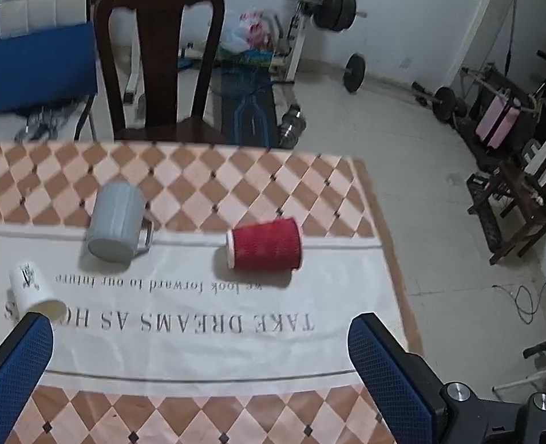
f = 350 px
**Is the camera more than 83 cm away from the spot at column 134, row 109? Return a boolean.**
true

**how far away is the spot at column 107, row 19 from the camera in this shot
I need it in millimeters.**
889

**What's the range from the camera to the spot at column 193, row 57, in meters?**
2.255

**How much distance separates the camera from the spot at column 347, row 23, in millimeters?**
1866

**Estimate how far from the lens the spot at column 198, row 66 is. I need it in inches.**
89.2

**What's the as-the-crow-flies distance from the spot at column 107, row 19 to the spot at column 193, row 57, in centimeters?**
146.3

